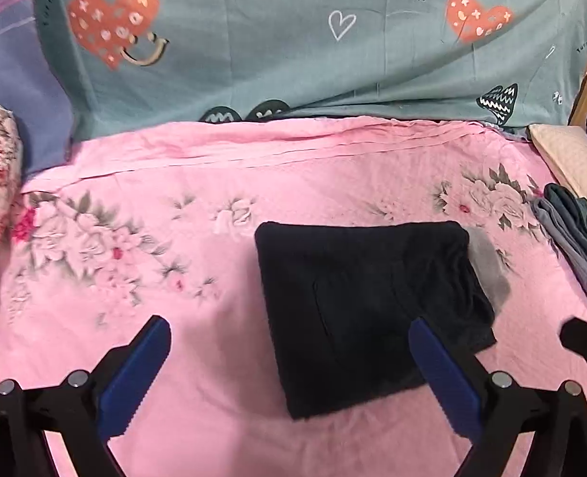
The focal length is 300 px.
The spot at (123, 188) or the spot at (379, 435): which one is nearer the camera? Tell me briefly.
Should be the spot at (379, 435).
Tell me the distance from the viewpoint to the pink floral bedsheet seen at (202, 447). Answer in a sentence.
It's roughly 191 mm from the lens.
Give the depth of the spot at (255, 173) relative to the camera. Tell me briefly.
Around 377 mm.
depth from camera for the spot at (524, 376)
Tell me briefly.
Roughly 228 mm from the viewpoint.
